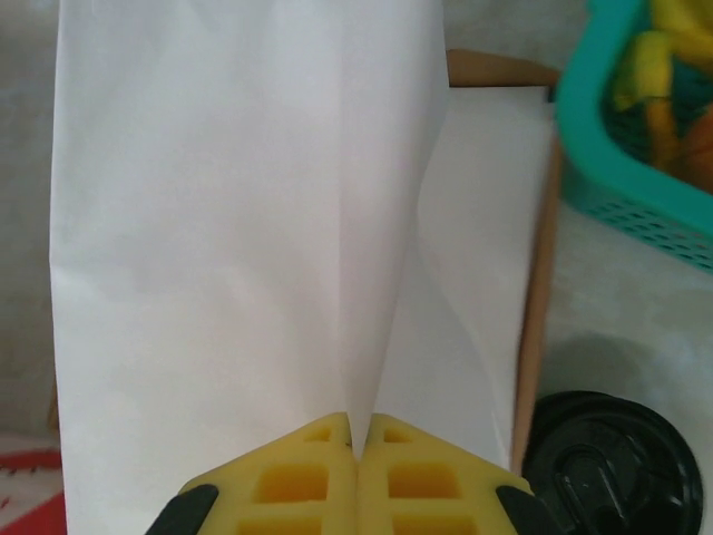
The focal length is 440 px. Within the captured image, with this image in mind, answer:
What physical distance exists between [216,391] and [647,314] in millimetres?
233

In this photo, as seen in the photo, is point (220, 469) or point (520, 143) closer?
point (220, 469)

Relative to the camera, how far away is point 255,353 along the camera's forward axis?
20.1cm

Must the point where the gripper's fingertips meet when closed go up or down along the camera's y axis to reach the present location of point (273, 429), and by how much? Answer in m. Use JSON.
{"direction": "down", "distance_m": 0.035}

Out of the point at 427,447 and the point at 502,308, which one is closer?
the point at 427,447

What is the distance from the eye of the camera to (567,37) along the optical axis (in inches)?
10.68

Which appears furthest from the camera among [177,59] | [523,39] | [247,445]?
[523,39]

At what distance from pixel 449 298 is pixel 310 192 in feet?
0.277

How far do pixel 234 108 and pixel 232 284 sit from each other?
87 millimetres

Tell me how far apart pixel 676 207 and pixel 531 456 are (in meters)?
0.126

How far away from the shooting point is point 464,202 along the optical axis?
0.221m

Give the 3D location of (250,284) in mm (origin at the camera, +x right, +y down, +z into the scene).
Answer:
(-50, 6, 205)

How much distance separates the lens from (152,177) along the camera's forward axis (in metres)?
0.215

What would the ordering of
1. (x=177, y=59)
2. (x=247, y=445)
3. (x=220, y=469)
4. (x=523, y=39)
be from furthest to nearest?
1. (x=523, y=39)
2. (x=177, y=59)
3. (x=247, y=445)
4. (x=220, y=469)

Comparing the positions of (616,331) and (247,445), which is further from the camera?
(616,331)

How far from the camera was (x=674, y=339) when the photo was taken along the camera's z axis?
0.789ft

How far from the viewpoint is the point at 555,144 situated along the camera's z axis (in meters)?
0.208

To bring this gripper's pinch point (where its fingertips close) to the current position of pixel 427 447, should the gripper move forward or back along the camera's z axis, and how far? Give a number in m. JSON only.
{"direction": "back", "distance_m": 0.019}

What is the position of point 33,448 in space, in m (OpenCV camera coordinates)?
(-0.181, 0.099, 0.243)

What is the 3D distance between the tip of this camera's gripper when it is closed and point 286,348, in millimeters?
111

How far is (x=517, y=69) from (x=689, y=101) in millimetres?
96

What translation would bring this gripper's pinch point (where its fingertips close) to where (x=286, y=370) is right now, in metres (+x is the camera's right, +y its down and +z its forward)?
(-0.032, 0.009, 0.105)

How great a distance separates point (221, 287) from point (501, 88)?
17.2 centimetres

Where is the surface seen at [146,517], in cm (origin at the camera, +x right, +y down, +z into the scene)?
(-9.4, 10.9, 19.3)

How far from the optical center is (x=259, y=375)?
0.655 feet

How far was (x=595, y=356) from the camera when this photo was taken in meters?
0.241

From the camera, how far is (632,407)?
203mm
